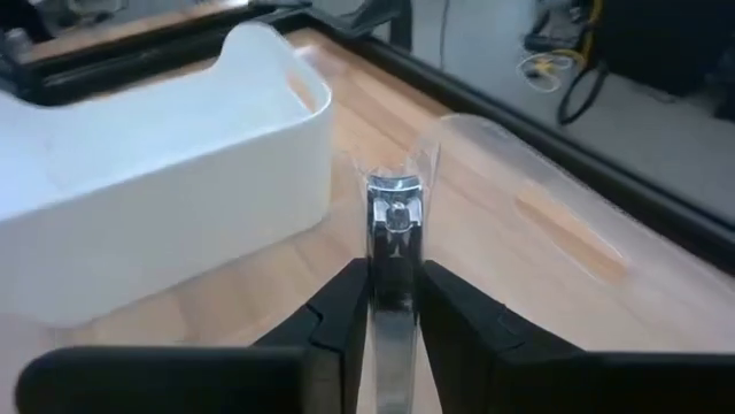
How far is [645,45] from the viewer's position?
1.65 m

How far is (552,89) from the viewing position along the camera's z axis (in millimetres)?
1885

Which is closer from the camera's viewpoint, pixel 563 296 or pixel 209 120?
pixel 563 296

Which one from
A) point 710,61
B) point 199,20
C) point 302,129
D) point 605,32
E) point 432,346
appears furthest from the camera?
point 605,32

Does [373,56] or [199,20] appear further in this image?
[199,20]

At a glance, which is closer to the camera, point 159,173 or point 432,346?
point 432,346

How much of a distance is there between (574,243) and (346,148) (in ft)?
0.56

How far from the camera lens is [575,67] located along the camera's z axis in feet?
6.45

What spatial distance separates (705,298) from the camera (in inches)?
7.70

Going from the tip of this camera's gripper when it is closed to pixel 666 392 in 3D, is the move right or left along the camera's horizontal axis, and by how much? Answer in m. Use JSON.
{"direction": "right", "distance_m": 0.019}

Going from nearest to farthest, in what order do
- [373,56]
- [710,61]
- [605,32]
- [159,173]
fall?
[159,173] < [373,56] < [710,61] < [605,32]

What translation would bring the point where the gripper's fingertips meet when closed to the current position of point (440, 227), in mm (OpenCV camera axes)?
(37, -7, 128)

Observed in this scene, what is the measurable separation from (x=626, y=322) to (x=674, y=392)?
18.9 cm

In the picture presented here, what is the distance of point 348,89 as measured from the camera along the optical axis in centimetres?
35.5

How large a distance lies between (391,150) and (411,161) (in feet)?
0.07

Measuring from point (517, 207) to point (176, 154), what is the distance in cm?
25.1

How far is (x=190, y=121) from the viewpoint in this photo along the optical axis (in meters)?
0.28

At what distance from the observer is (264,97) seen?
0.28 m

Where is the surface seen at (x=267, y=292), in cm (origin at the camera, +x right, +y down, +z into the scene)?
(-5.5, 4.7, 21.0)

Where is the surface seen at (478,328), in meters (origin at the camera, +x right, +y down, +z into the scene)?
(0.020, 0.021, 0.066)

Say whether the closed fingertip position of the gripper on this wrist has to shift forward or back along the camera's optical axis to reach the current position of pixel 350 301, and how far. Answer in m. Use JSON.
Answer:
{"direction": "back", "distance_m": 0.032}

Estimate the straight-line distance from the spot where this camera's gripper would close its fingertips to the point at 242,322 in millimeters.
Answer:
123

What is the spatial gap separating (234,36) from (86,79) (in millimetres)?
206

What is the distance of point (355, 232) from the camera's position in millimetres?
237

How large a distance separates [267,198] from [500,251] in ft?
0.45

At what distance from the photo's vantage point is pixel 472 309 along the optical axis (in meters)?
0.07

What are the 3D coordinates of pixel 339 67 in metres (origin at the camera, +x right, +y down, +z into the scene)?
(-0.026, -0.146, 0.386)
